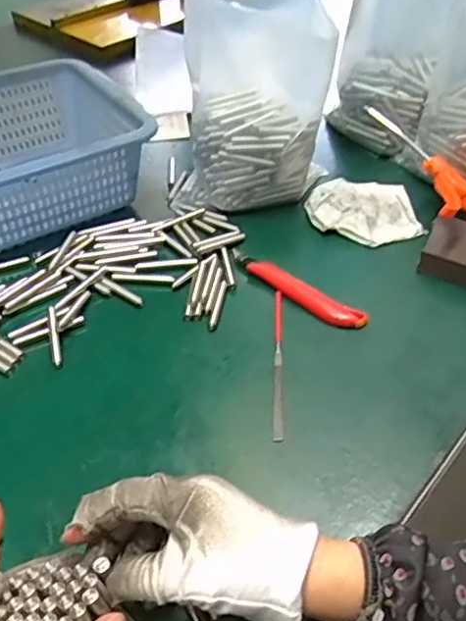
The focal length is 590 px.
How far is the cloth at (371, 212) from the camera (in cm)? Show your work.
Endpoints: (305, 210), (421, 224)
Actual size ≈ 12.4 cm
Size in pixels = √((421 - 305)² + (224 - 210)²) = 117 px
Distance = focal length · actual size / size in pixels = 590 · 12.4 / 117 = 62.5 cm
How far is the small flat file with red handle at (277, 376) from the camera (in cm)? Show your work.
Endpoints: (278, 291), (278, 443)
Actual size ≈ 12.4 cm
Size in pixels = 443 - 291 = 152 px
Distance = focal length · actual size / size in pixels = 590 · 12.4 / 152 = 48.1 cm
